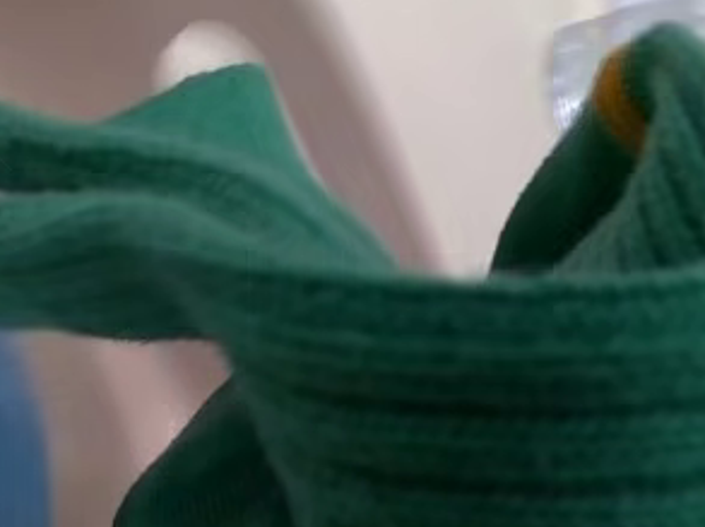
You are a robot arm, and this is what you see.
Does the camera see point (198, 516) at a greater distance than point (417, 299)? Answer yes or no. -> Yes.
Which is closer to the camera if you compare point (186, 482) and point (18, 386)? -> Point (186, 482).
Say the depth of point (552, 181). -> 0.081 metres.
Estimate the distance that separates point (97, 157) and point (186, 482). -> 0.035 metres.
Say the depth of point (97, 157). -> 0.070 metres.
